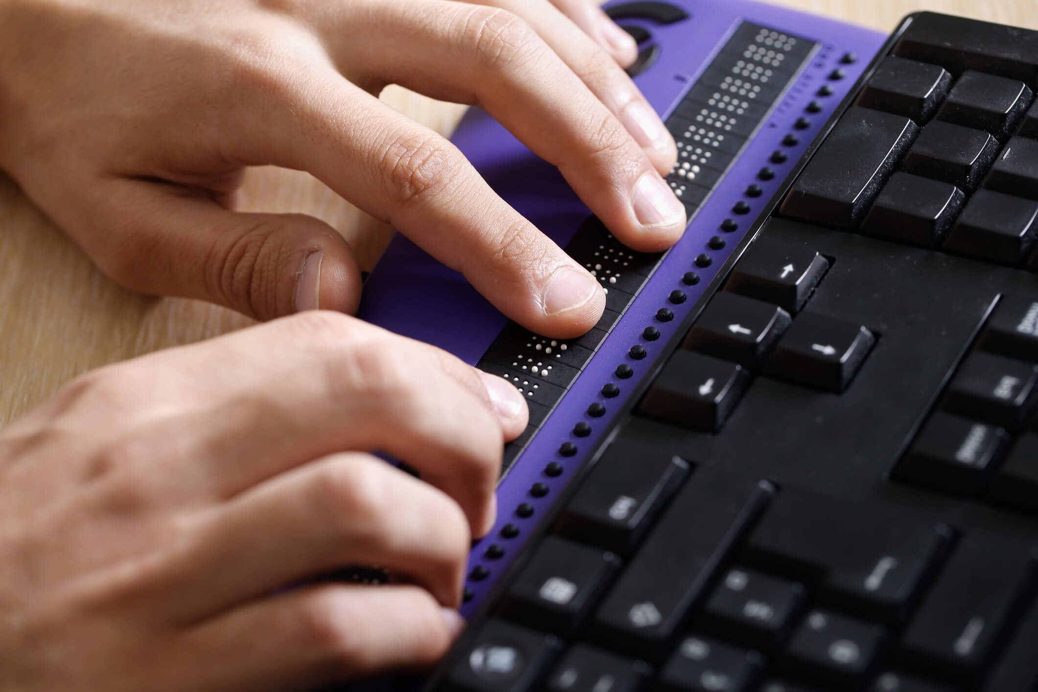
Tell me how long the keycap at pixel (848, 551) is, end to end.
1.3 inches
